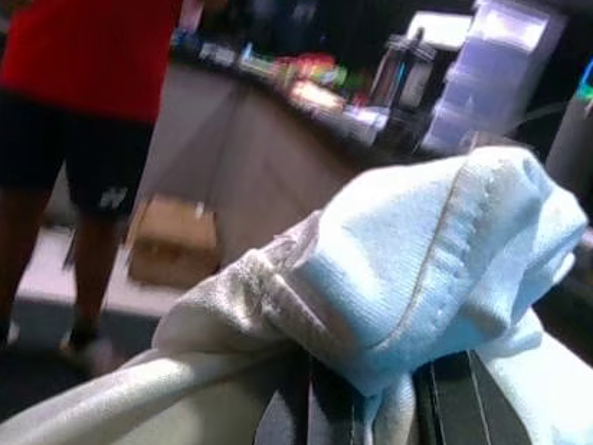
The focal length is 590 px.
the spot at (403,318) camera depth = 3 inches
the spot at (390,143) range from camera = 42 inches
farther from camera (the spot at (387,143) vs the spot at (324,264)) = The spot at (387,143)
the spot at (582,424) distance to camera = 4 inches
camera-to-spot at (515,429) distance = 3 inches
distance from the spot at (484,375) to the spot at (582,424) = 1 inch
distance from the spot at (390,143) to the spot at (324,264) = 39 inches
